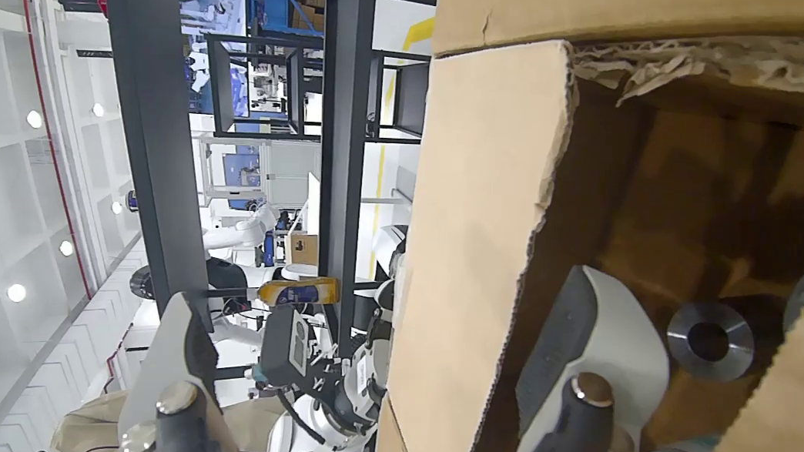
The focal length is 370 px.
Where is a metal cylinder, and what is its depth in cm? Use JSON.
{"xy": [710, 339], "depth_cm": 15.8}
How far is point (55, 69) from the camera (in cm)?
353.3
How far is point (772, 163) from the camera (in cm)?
16.6
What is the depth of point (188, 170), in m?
0.717
